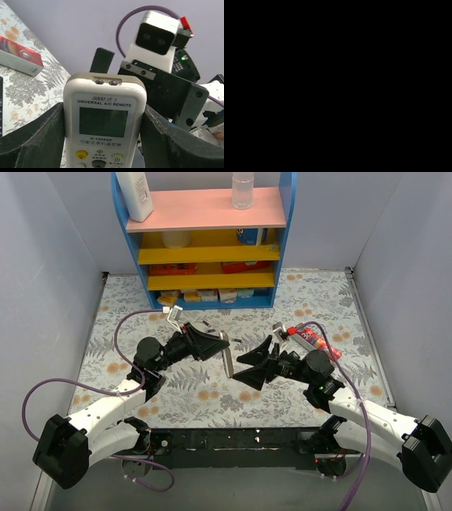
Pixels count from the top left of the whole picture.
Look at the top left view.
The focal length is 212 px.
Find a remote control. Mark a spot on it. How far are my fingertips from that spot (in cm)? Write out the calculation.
Where the fingertips would meet: pixel (102, 107), depth ≈ 14.9 cm
Remote control: pixel (102, 139), depth ≈ 13.9 cm
Ahead = object depth − fingertip depth = 13.9 − 14.9 = -1.0 cm
Right of the fingertips ≈ 0.0 cm
Down from the fingertips ≈ 2.0 cm
Total distance = √(ahead² + right² + down²) = √((-1.0)² + 0.0² + 2.0²) = 2.2 cm
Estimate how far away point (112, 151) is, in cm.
14.4
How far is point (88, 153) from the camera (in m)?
0.146
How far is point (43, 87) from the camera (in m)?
0.589
